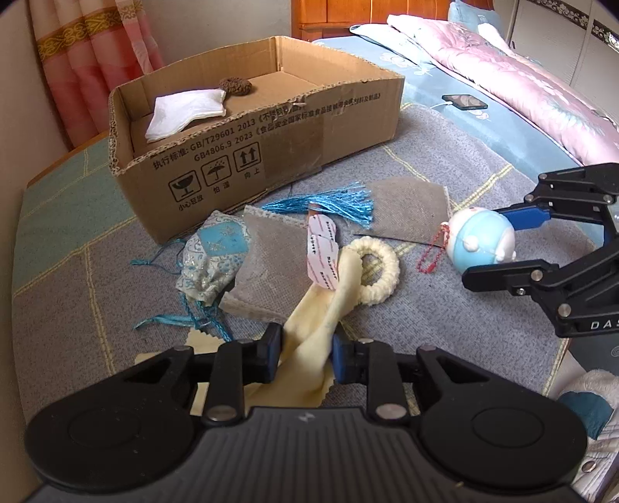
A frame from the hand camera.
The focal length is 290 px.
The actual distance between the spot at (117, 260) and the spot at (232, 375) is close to 18 centimeters.
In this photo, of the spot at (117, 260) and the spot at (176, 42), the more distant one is the spot at (176, 42).
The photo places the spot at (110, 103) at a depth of 22 centimeters.
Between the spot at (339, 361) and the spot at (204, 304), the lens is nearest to the spot at (339, 361).
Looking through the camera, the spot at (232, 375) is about 8 centimeters away.
